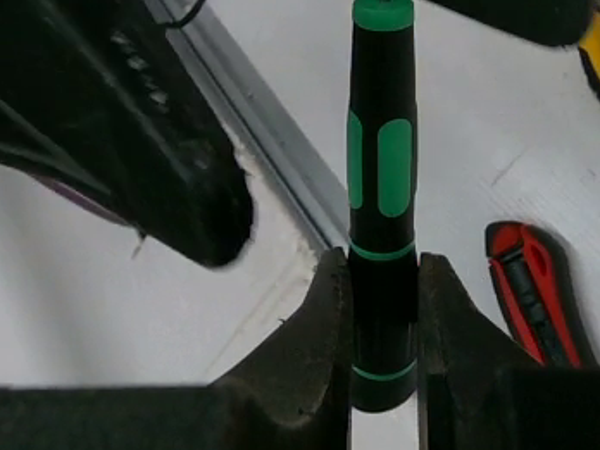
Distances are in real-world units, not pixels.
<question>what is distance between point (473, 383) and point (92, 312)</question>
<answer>about 54.6 cm</answer>
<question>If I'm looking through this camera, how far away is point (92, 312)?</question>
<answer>about 58.7 cm</answer>
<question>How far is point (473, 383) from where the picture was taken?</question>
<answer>about 7.6 cm</answer>
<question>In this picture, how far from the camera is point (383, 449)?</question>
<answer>about 39.2 cm</answer>
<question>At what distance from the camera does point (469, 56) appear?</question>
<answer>about 37.6 cm</answer>
